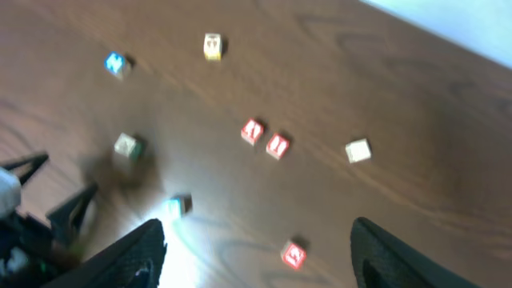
Measure the width of the red-faced block at (292, 253) from the image.
That'd be about 3.8 cm.

How far from the red-faced block at (292, 253) is the red-bordered block at (278, 145)?
18.2 cm

In this picture, how far from the camera is the red-faced block at (292, 253)?
I'd say 42.7 cm.

